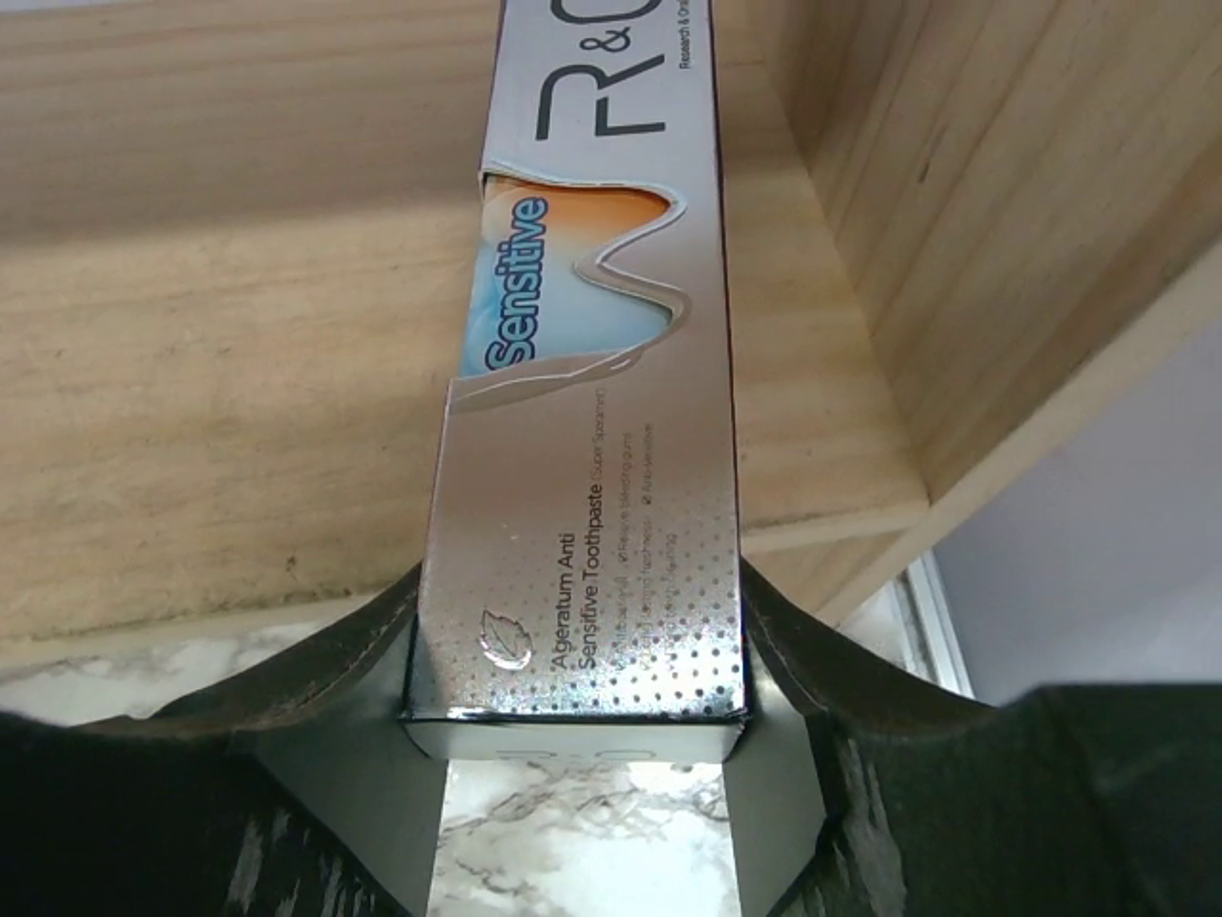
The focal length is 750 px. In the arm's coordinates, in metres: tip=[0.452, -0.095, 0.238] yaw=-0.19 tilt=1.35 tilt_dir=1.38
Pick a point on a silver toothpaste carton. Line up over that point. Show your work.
Silver toothpaste carton: at (583, 383)
Going straight down, the gripper lands at: (585, 561)
Offset right in the image ≈ 0.000 m
Offset up in the image ≈ 0.016 m
Image right, in the arm's axes = (cos(yaw), sin(yaw)) = (cos(-0.19), sin(-0.19)) = (0.982, -0.189)
Image up, in the arm's axes = (-sin(yaw), cos(yaw)) = (0.189, 0.982)
Move = offset right * image right + offset up * image up = 0.000 * (0.982, -0.189) + 0.016 * (0.189, 0.982) = (0.003, 0.016) m
Target = tip + move = (0.452, -0.095) + (0.003, 0.016) = (0.455, -0.079) m
Distance to move = sqrt(0.003^2 + 0.016^2) = 0.016 m
Lined up before the move (within 0.02 m)? 0.016 < 0.02, so yes
